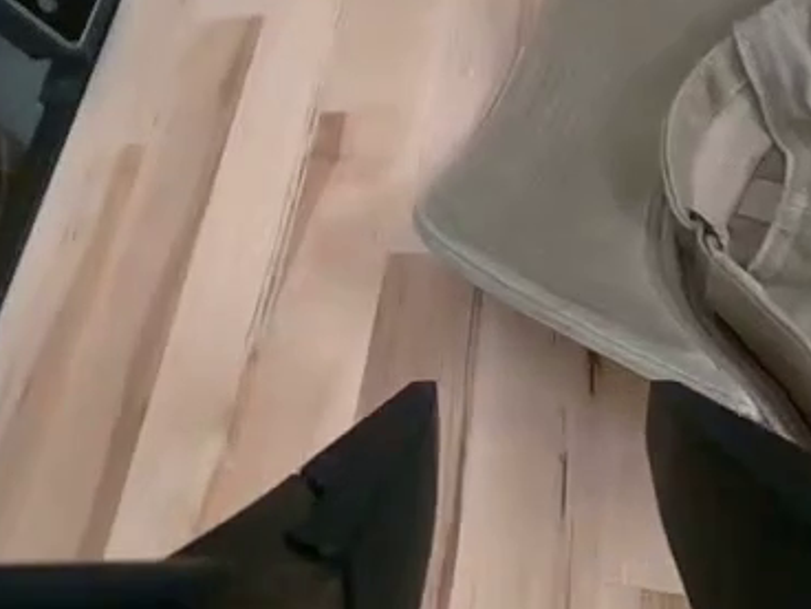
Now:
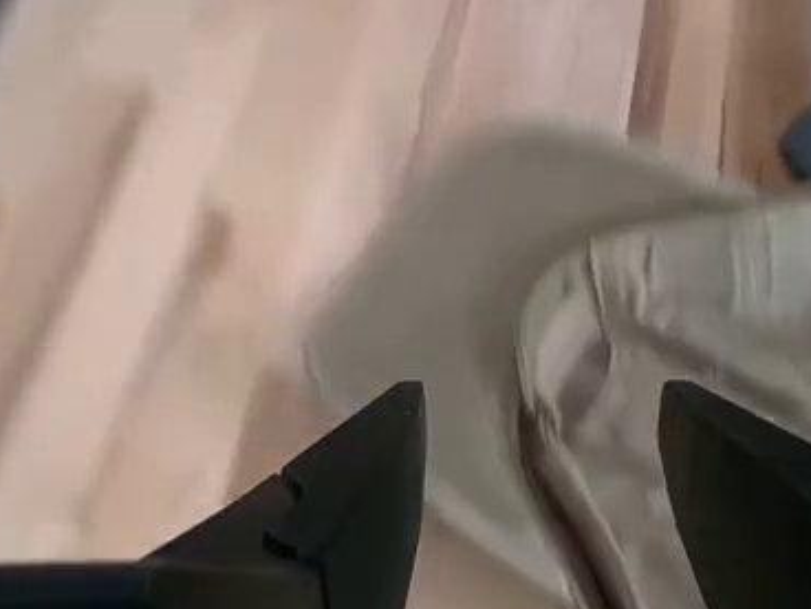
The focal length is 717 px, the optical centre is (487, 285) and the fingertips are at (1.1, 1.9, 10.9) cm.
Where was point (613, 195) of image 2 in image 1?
out of view
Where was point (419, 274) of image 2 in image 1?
[542, 121]
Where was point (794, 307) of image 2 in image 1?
out of view
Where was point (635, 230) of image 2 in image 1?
out of view
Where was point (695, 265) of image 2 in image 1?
out of view
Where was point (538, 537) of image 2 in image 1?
[707, 356]
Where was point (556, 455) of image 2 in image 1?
[726, 272]
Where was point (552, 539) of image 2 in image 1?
[726, 359]
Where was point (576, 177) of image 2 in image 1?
out of view
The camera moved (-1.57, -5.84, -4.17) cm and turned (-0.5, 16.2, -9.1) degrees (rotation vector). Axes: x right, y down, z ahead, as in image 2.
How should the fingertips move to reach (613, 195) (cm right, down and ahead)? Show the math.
Match in image 1: out of view, so can't triangulate
Depth ≈ 28.2 cm
Right of the camera = (x - centre x) * depth / focal length = (613 - 487) * 28.2 / 717 = 5.0 cm
Down from the camera = (y - centre y) * depth / focal length = (195 - 285) * 28.2 / 717 = -3.5 cm
Offset = (right, down, depth) - fingertips = (5.0, -3.5, 28.2) - (1.1, 1.9, 10.9) = (3.9, -5.4, 17.3) cm
Between the fingers? no
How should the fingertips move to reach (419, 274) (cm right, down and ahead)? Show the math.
Match in image 1: (542, 121)
Lens distortion: small
Corrected for the turn = (542, 121) rotated by (0.5, -16.2, 9.1) degrees = (364, 107)
Parallax in y = 107 - 274 = -167 px
Pixels from centre = 107 - 285 = -178 px
Depth = (focal length * move down - pixels from centre * move ahead) / parallax = (717 * (-5.84) - (-178) * (-4.17)) / (-167) = (-4187.28 - 742.26) / (-167) = -4929.54 / (-167) = 29.5 cm
Right of the camera = (x - centre x) * depth / focal length = (419 - 487) * 29.5 / 717 = -2.8 cm
Down from the camera = (y - centre y) * depth / focal length = (274 - 285) * 29.5 / 717 = -0.5 cm
Offset = (right, down, depth) - fingertips = (-2.8, -0.5, 29.5) - (1.1, 1.9, 10.9) = (-3.9, -2.4, 18.6) cm
Between the fingers? no
